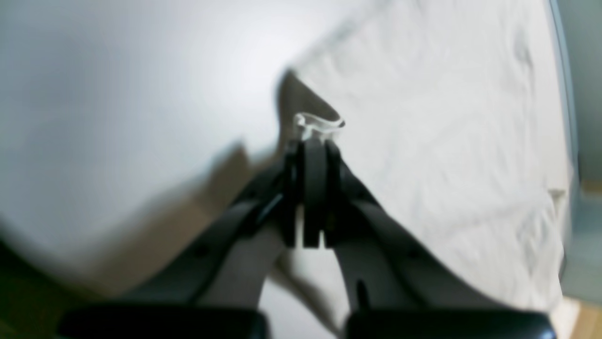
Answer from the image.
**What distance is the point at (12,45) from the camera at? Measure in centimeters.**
8.4

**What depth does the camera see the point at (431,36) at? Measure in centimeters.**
22.3

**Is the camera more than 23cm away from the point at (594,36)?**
Yes.

